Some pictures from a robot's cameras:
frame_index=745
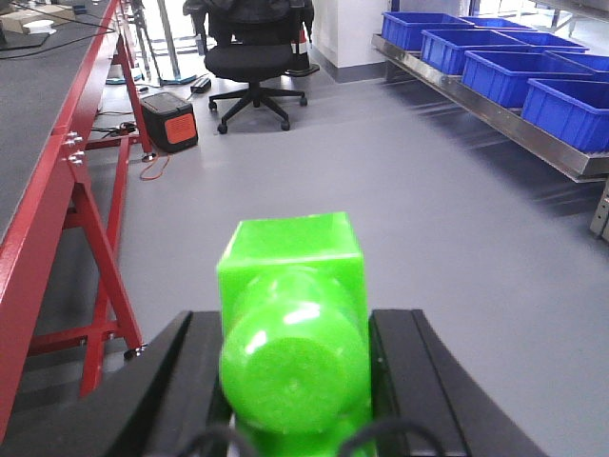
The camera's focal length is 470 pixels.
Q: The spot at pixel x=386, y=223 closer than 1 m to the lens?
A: no
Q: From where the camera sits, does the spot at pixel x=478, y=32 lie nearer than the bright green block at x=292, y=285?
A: no
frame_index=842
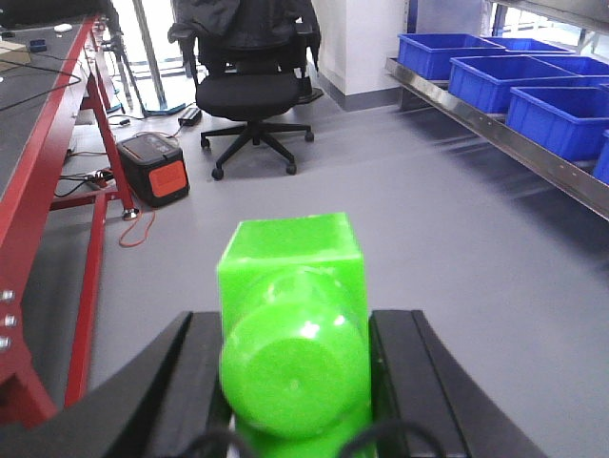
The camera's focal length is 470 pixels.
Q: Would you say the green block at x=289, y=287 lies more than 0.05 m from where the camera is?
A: yes
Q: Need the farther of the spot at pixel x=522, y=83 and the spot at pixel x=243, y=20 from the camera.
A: the spot at pixel x=243, y=20
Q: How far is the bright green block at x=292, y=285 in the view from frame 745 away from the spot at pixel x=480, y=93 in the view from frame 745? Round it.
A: 2.2 m
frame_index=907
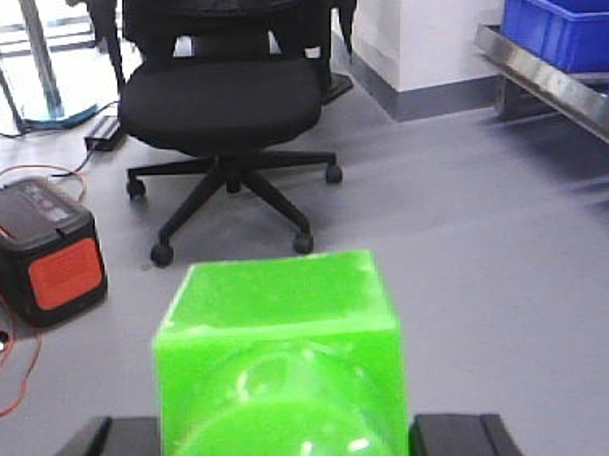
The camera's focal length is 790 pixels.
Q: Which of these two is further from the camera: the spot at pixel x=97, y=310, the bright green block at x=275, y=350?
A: the spot at pixel x=97, y=310
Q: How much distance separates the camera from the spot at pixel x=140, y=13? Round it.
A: 2.2 m
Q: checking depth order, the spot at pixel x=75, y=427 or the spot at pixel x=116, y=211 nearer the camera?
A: the spot at pixel x=75, y=427
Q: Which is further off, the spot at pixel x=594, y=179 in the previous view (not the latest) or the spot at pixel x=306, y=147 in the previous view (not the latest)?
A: the spot at pixel x=306, y=147 in the previous view (not the latest)
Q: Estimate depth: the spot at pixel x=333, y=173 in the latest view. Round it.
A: 2.4 m
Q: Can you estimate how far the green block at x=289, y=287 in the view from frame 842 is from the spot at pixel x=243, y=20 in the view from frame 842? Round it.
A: 2.5 m
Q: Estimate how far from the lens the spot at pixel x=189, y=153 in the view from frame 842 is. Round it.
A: 2.7 m
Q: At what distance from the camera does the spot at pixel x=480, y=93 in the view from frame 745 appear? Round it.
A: 2.1 m
